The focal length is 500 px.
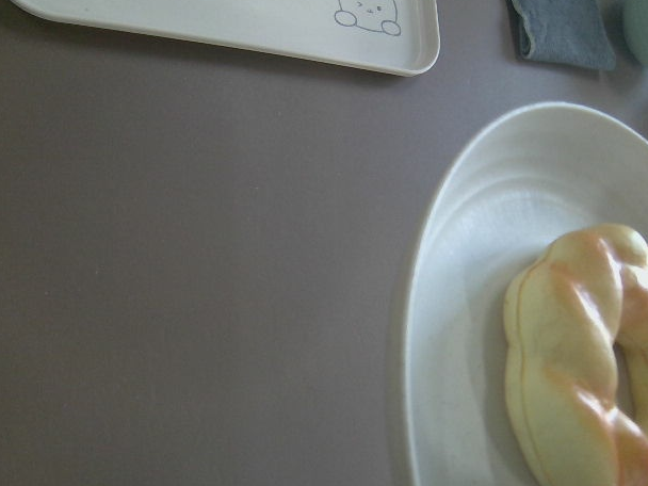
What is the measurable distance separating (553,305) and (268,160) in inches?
8.31

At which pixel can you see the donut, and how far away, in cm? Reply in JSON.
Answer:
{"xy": [584, 355], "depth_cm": 17.5}

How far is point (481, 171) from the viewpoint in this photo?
18.4cm

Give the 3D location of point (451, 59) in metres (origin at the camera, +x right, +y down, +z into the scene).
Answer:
(0.107, -0.155, 0.422)

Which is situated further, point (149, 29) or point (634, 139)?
point (149, 29)

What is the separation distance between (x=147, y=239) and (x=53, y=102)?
9.1cm

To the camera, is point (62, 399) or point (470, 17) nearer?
point (62, 399)

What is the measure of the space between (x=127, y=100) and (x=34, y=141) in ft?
0.185

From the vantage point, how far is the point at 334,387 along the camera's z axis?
0.334 meters

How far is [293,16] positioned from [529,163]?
0.225 meters

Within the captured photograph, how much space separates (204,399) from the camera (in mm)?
293

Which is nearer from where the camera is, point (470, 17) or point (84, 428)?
point (84, 428)

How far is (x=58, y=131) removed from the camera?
27.5cm

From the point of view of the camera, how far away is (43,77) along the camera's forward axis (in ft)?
0.901

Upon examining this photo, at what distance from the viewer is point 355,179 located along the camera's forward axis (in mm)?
362

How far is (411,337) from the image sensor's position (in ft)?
0.525

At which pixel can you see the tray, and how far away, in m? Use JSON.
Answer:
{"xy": [243, 19], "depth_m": 0.334}

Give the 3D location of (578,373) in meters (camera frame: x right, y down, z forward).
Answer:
(0.090, 0.046, 0.175)

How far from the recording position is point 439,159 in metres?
0.403
